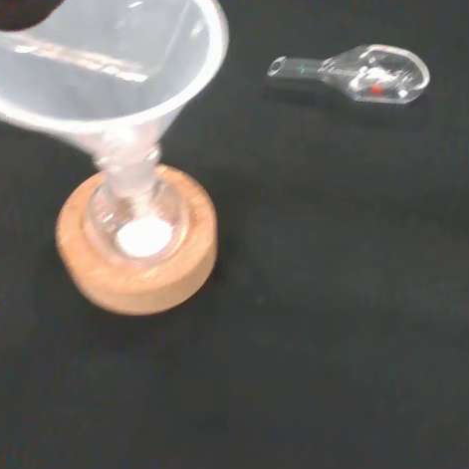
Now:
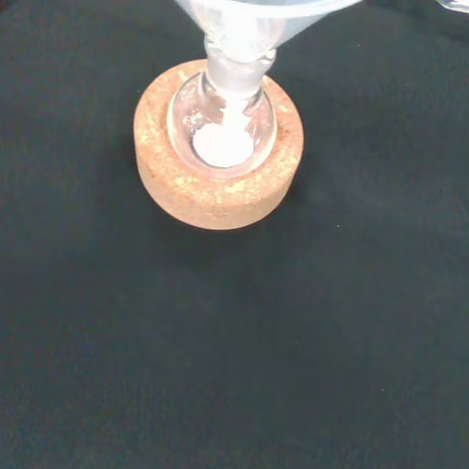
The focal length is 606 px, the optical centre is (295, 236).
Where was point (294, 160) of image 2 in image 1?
[206, 243]
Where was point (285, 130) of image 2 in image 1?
[197, 219]
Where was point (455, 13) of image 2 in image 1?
[366, 103]
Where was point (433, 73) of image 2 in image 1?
[347, 154]
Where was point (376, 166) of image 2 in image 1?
[295, 242]
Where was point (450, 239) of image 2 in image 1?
[367, 303]
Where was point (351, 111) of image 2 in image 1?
[270, 195]
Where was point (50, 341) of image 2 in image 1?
out of view
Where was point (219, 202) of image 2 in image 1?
[135, 288]
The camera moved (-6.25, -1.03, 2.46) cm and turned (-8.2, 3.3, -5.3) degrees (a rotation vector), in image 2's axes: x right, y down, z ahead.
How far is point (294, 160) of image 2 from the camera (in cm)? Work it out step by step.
In image 1: (206, 243)
Lens distortion: small
With the camera's turn undone = (206, 243) rotated by (8.2, -3.3, 5.3) degrees = (173, 145)
Disparity in x = 173 - 294 = -121 px
Pixels from centre = 173 - 295 = -122 px
Depth = (focal length * move right - pixels from centre * move ahead) / disparity = (606 * (-6.25) - (-122) * 2.46) / (-121) = (-3787.5 - (-300.12)) / (-121) = -3487.38 / (-121) = 28.8 cm
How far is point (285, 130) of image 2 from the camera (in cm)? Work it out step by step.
In image 1: (197, 219)
Lens distortion: small
With the camera's turn undone = (197, 219) rotated by (8.2, -3.3, 5.3) degrees = (165, 120)
Disparity in x = 165 - 285 = -120 px
Pixels from centre = 165 - 295 = -130 px
Depth = (focal length * move right - pixels from centre * move ahead) / disparity = (606 * (-6.25) - (-130) * 2.46) / (-120) = (-3787.5 - (-319.8)) / (-120) = -3467.7 / (-120) = 28.9 cm
